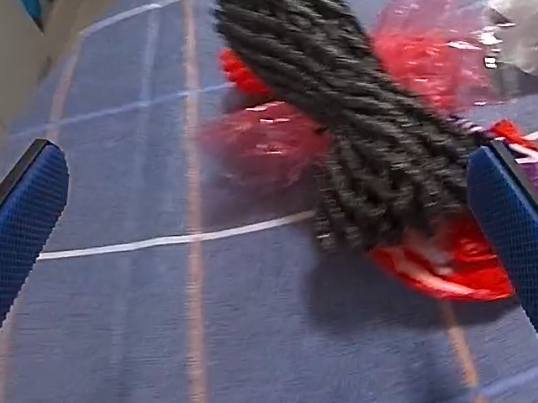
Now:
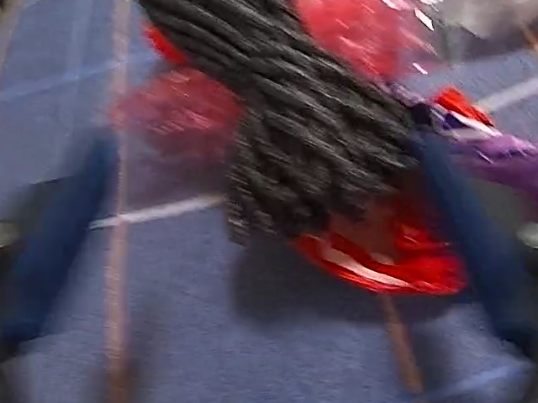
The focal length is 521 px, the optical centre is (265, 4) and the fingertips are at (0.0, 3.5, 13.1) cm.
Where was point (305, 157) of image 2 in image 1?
[391, 180]
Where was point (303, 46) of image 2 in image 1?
[384, 83]
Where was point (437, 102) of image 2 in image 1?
[493, 132]
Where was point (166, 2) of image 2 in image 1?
[255, 40]
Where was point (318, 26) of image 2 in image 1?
[392, 65]
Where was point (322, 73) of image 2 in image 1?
[402, 107]
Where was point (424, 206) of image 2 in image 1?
[486, 223]
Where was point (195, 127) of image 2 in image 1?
[273, 153]
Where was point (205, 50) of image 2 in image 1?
[294, 86]
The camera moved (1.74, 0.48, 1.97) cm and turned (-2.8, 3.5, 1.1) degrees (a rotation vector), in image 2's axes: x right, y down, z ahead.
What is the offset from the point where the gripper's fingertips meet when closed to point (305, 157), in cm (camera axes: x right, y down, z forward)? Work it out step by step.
Match in image 1: (391, 180)
Lens distortion: too large to triangulate
Estimated depth ≈ 11.8 cm
Right of the camera = (x - centre x) * depth / focal length = (305 - 265) * 11.8 / 521 = 0.9 cm
Down from the camera = (y - centre y) * depth / focal length = (157 - 4) * 11.8 / 521 = 3.5 cm
From the fingertips = (right, down, depth) - fingertips = (0.9, 3.5, 11.8) - (0.0, 3.5, 13.1) = (0.9, 0.0, -1.3) cm
Is that point where the fingertips would close? yes
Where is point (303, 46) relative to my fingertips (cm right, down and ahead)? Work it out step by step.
Match in image 1: (384, 83)
Lens distortion: small
Without the rotation = (384, 83) rotated by (2.8, -3.5, -1.1) degrees = (352, 54)
Parallax in x = 352 - 303 = 49 px
Pixels from centre = 352 - 265 = 87 px
Depth = (focal length * move right - pixels from centre * move ahead) / parallax = (521 * 1.74 - 87 * 1.97) / 49 = (906.54 - 171.39) / 49 = 735.15 / 49 = 15.0 cm
Right of the camera = (x - centre x) * depth / focal length = (303 - 265) * 15.0 / 521 = 1.1 cm
Down from the camera = (y - centre y) * depth / focal length = (46 - 4) * 15.0 / 521 = 1.2 cm
From the fingertips = (right, down, depth) - fingertips = (1.1, 1.2, 15.0) - (0.0, 3.5, 13.1) = (1.1, -2.3, 1.9) cm
Is that point where the fingertips would close? no
